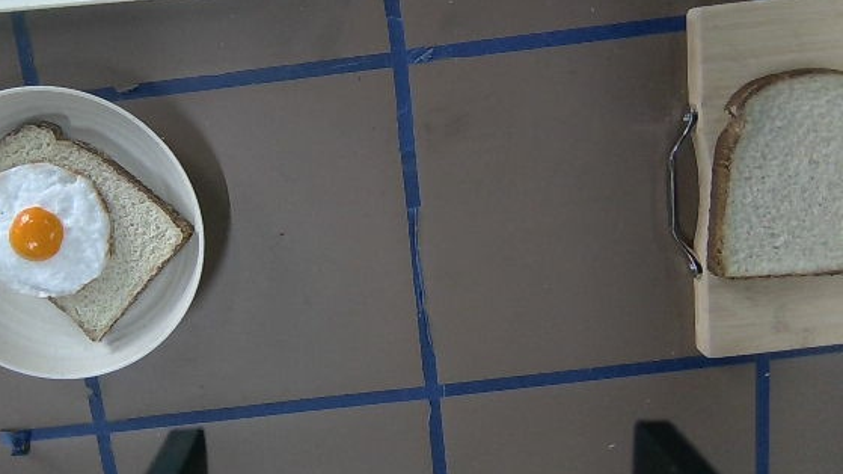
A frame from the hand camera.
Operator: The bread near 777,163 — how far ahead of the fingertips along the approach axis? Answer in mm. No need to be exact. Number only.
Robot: 293
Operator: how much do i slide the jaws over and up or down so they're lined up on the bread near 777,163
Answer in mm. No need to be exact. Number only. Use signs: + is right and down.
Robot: 254, -47
